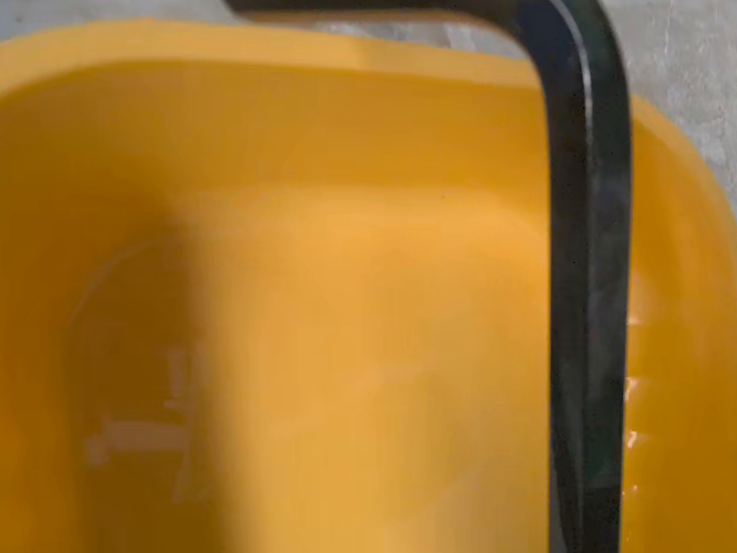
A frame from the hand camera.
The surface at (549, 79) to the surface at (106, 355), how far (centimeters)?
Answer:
approximately 12.6 centimeters
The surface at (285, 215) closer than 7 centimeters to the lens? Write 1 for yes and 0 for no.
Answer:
0
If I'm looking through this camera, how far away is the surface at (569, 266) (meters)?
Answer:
approximately 0.071 meters
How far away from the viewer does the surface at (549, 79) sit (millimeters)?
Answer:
approximately 70 millimeters
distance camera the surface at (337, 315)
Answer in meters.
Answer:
approximately 0.172 meters
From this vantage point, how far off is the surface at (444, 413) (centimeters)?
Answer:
approximately 17.5 centimeters
